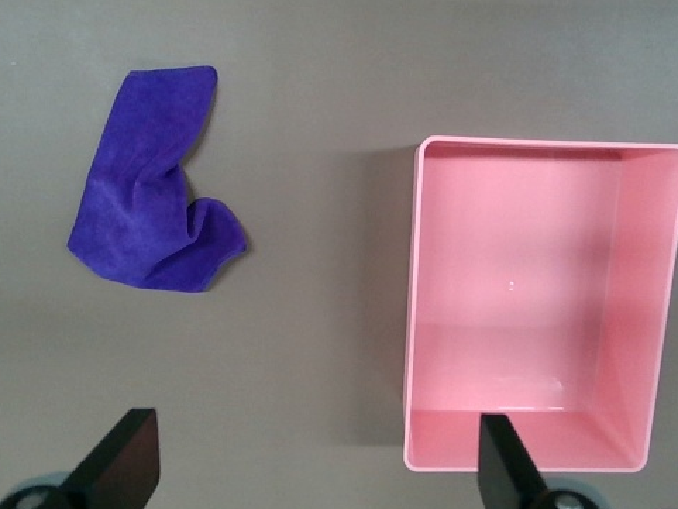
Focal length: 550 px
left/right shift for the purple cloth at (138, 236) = 21.1 cm to the left
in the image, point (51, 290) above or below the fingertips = above
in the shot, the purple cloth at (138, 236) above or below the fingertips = above
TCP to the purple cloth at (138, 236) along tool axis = 39.7 cm
